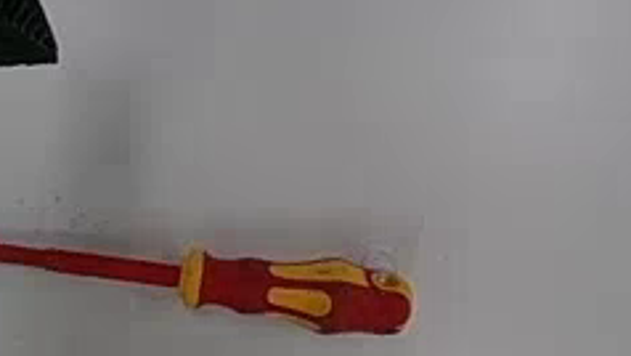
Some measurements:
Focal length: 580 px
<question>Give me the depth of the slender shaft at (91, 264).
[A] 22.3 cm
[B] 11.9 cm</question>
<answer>[A]</answer>
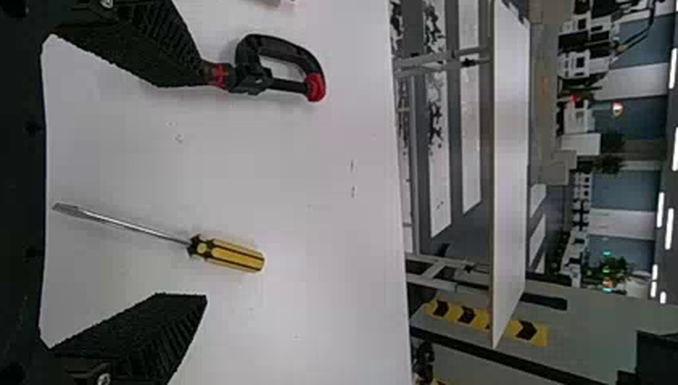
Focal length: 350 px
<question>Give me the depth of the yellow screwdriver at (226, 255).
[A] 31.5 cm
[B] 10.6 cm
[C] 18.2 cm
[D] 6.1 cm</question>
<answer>[A]</answer>
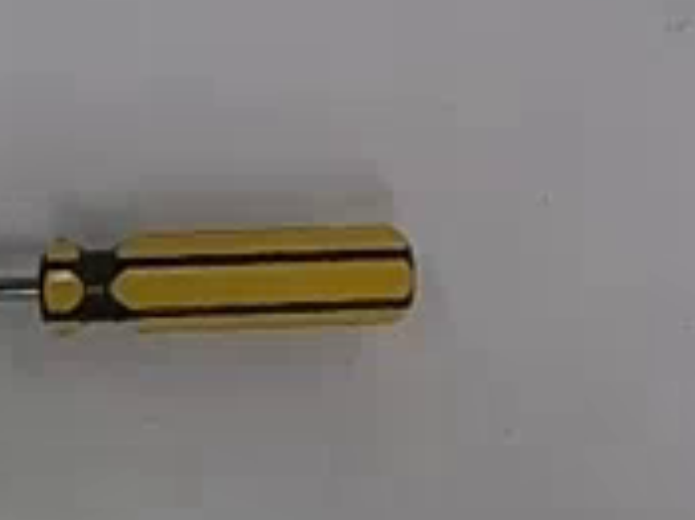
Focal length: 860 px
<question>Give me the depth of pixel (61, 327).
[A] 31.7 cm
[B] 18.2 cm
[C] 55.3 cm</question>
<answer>[B]</answer>
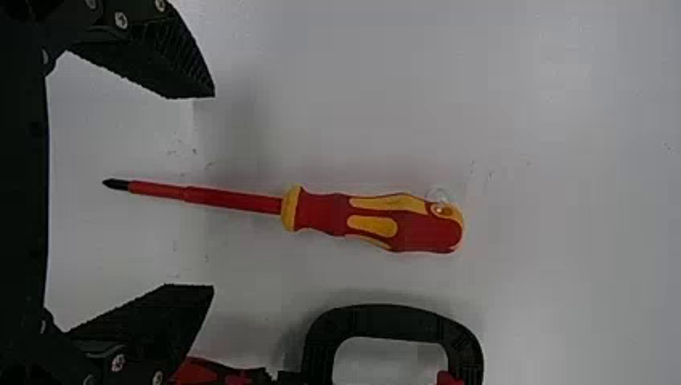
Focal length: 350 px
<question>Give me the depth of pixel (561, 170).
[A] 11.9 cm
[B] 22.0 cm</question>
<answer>[B]</answer>
